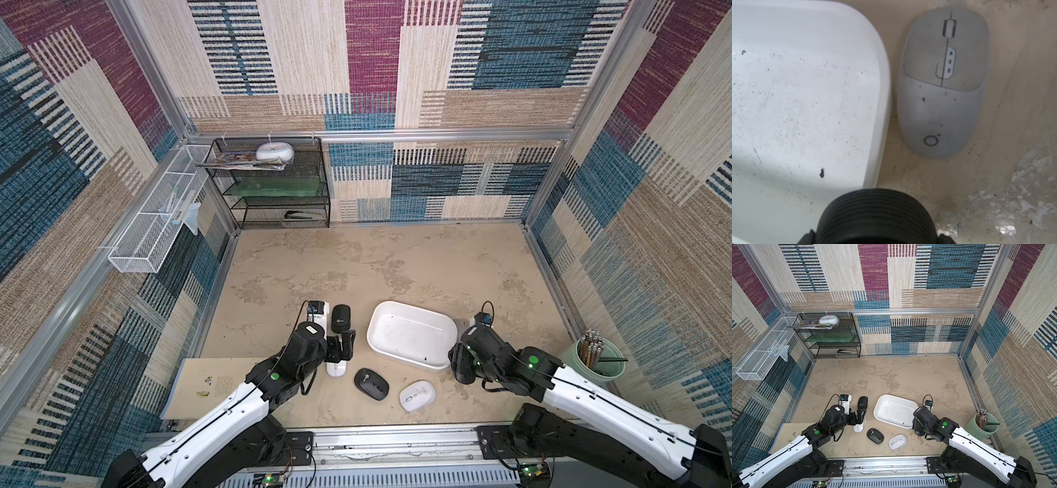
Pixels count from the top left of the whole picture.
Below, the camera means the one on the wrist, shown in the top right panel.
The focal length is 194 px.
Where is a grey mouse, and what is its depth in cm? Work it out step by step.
Pixel: (943, 86)
Endpoints: (897, 76), (985, 87)
Apparent span = sqrt((985 - 897)^2 + (87 - 76)^2) = 89 px
Actual span: about 6.1 cm
Distance = focal length * actual span / apparent span = 194 * 6.1 / 89 = 13.3 cm
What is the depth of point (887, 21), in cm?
18.3
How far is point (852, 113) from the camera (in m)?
0.19
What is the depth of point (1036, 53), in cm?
15.1
